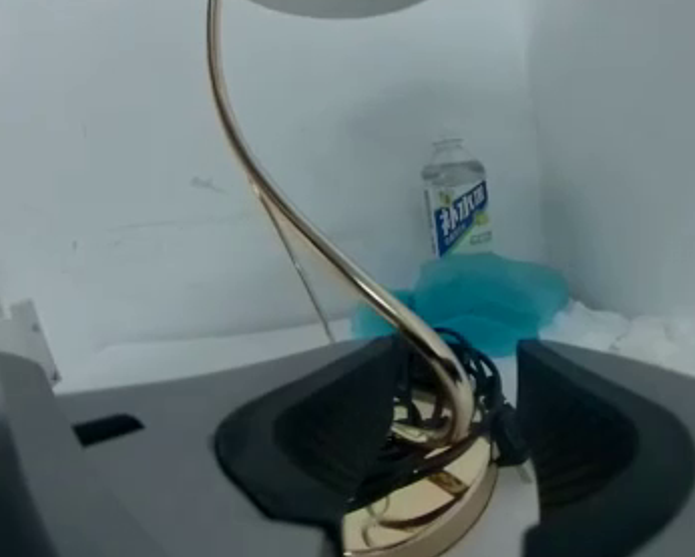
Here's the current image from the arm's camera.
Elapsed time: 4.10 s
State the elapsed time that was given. The elapsed time is 4.10 s.
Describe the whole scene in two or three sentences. A dark gripper reaches in from the bottom of the view towards a shiny, gold-toned curved stem on a round base, with dark cables bundled around it. Behind it, a clear bottle with a blue, white and green label stands near a teal object. The walls and surface around them are pale.
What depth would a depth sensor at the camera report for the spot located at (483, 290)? 0.240m
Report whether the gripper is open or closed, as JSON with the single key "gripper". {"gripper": "open"}
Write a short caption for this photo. Gripper approaching a curved metallic stand
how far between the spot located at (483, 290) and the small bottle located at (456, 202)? 0.087m
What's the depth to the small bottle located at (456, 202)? 0.262m
